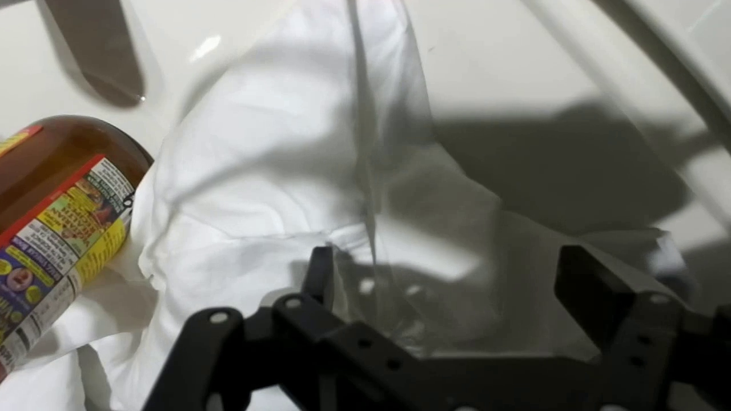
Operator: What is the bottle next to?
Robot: The bottle is next to the crumpled white cloth, at its left side.
Operator: Which is the closer of the two, the amber bottle at (63, 223) or point (705, 280)?
Robot: The amber bottle at (63, 223).
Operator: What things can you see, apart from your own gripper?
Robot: I can see a crumpled white cloth, a brown bottle with a colorful label, and a glossy white surface.
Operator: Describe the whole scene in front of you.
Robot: A crumpled white cloth is spread over a smooth, glossy white surface, with a brown bottle bearing a colorful label lying at the left. My black gripper fingers reach in from the bottom of the view. Dark shadows fall across the cloth and the surface.
Operator: How much distance separates the camera from point (388, 111)?
Robot: 17.9cm.
